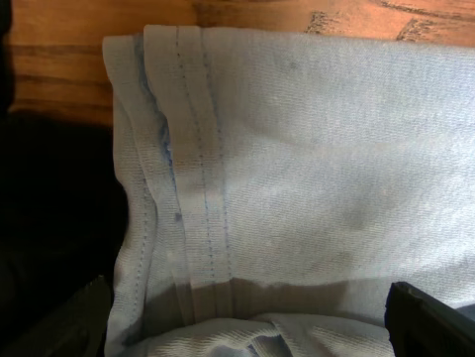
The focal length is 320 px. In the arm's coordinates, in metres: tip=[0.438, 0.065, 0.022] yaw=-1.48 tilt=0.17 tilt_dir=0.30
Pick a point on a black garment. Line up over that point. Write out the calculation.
Black garment: pixel (29, 204)
Spot straight below the gripper: (249, 258)
Gap right in the image: about -0.062 m
Gap up in the image: about 0.026 m
Image right, in the arm's axes = (cos(yaw), sin(yaw)) = (cos(-1.48), sin(-1.48)) = (0.091, -0.996)
Image up, in the arm's axes = (-sin(yaw), cos(yaw)) = (0.996, 0.091)
Move = gap right * image right + gap up * image up = -0.062 * (0.091, -0.996) + 0.026 * (0.996, 0.091) = (0.020, 0.064) m
Target = tip + move = (0.438, 0.065) + (0.020, 0.064) = (0.458, 0.129) m
Distance to move = sqrt(0.020^2 + 0.064^2) = 0.067 m
Lined up before moving (within 0.02 m)? 0.067 >= 0.02, so no
